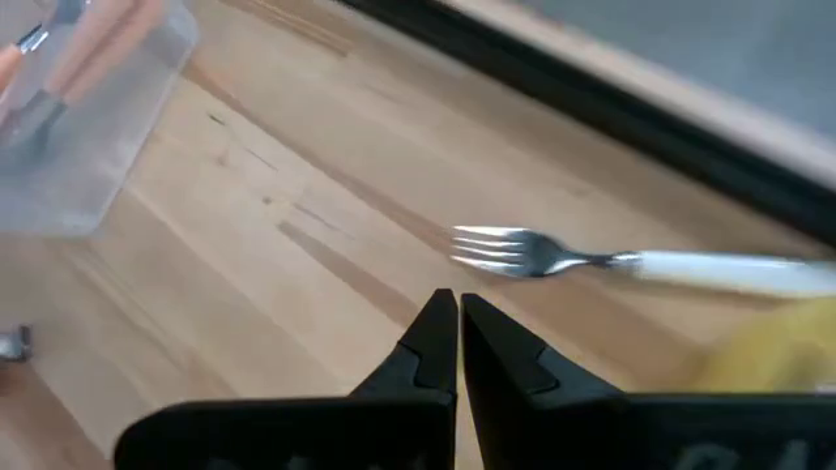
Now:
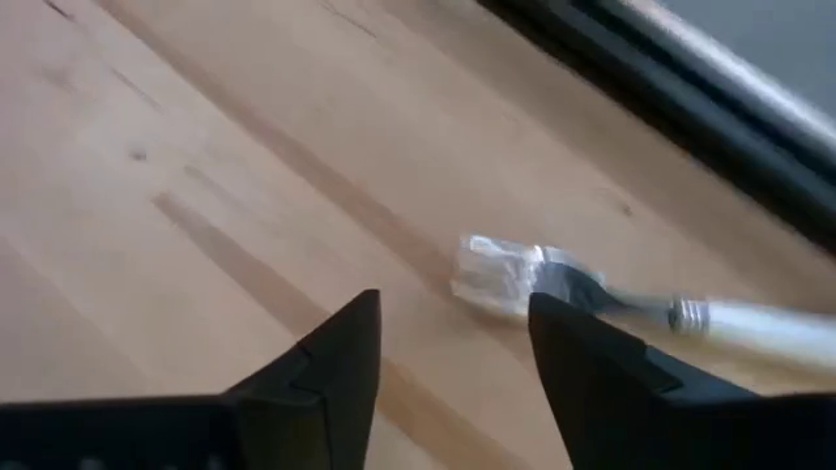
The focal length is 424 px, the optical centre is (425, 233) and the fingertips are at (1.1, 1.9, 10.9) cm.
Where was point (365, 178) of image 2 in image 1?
[402, 195]
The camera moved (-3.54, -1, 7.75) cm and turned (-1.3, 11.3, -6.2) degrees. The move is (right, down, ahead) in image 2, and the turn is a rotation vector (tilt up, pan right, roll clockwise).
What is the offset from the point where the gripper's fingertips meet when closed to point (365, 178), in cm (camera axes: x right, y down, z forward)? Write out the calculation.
Match in image 1: (402, 195)
Lens distortion: small
With the camera's turn undone = (402, 195) rotated by (1.3, -11.3, 6.2) degrees = (321, 177)
Parallax in x = 321 - 365 = -44 px
Pixels from centre = 321 - 425 = -104 px
Depth = (focal length × move right - pixels from centre × move ahead) / parallax = (424 × (-3.54) - (-104) × 7.75) / (-44) = (-1500.96 - (-806)) / (-44) = -694.96 / (-44) = 15.8 cm
Right of the camera = (x - centre x) × depth / focal length = (365 - 425) × 15.8 / 424 = -2.2 cm
Down from the camera = (y - centre y) × depth / focal length = (178 - 233) × 15.8 / 424 = -2.0 cm
From the fingertips = (right, down, depth) - fingertips = (-2.2, -2.0, 15.8) - (1.1, 1.9, 10.9) = (-3.3, -3.9, 4.9) cm
Between the fingers? no
